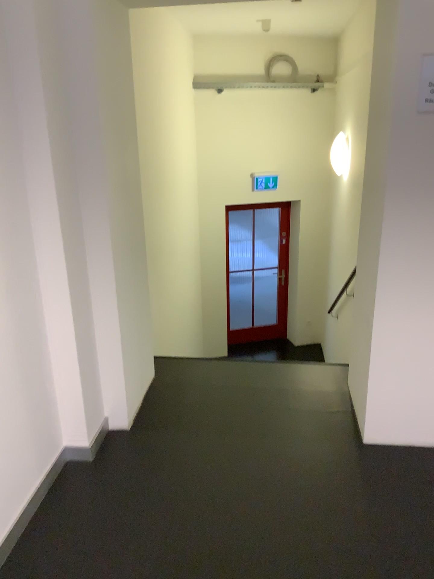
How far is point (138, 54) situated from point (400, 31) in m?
2.35

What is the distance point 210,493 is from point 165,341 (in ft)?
7.01

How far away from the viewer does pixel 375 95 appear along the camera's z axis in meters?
2.25

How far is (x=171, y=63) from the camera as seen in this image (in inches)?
154

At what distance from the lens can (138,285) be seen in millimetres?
2658

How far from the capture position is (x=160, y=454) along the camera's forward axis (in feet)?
7.81

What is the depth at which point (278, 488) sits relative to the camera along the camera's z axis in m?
2.15

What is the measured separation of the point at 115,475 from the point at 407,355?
148 cm

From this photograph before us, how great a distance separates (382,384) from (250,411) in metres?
0.76

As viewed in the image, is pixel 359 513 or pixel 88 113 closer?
pixel 359 513

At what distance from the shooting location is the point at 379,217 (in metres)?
2.14

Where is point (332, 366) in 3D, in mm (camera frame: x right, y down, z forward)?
(789, 565, 3264)

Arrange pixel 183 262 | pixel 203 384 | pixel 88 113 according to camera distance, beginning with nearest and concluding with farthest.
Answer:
pixel 88 113, pixel 203 384, pixel 183 262

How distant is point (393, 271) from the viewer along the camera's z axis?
214 centimetres

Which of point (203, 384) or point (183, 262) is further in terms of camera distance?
point (183, 262)

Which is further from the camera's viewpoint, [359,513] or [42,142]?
[359,513]

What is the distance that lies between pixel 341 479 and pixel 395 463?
0.30 meters

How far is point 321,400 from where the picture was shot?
111 inches

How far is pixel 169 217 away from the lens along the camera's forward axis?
4.12 metres

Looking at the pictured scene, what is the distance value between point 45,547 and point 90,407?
0.68 metres

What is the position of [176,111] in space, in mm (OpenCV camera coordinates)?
(-335, -1451, 4051)

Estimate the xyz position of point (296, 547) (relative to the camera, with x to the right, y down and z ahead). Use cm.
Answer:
(31, 102, 185)

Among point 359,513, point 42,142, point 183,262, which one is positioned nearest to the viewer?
point 42,142
